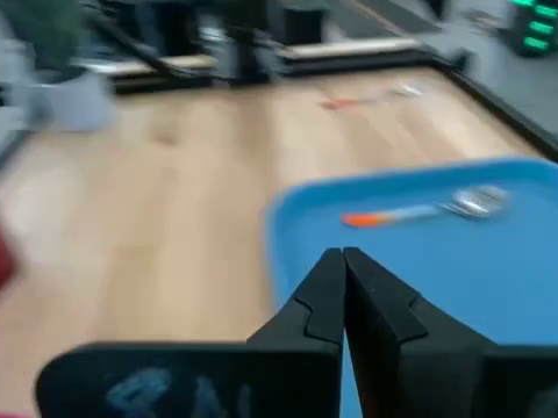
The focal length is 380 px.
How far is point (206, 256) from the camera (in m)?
0.372
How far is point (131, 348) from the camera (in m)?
0.034
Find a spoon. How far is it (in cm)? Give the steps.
Pixel: (479, 202)
Opposite edges: (347, 224), (505, 198)
Apparent size = √((505 − 347)² + (224 − 198)²) = 160 px
Real size ≈ 17.4 cm
Depth = focal length × real size ÷ apparent size = 380 × 17.4 ÷ 160 = 41.3 cm
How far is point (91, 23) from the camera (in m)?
0.614
